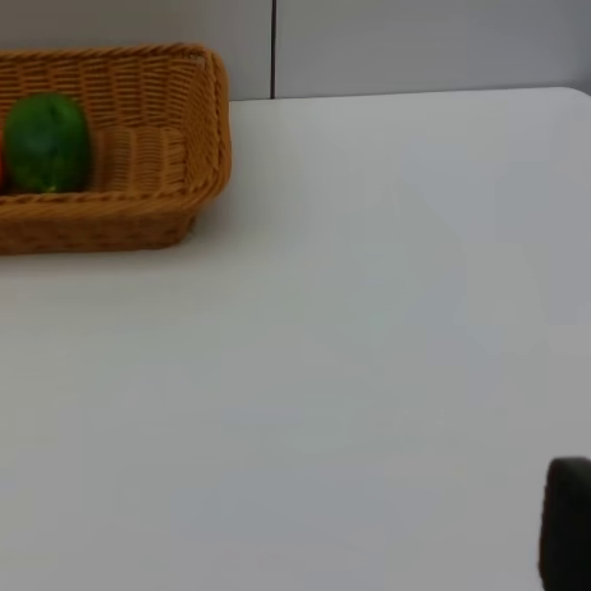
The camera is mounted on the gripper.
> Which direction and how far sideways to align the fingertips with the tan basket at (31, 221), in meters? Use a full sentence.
With respect to the gripper tips, the lateral displacement of the tan basket at (31, 221) is 0.125 meters left.
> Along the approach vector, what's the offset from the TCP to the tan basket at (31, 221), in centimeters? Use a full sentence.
The forward distance from the fingertips along the tool axis to the tan basket at (31, 221) is 38.7 centimeters.
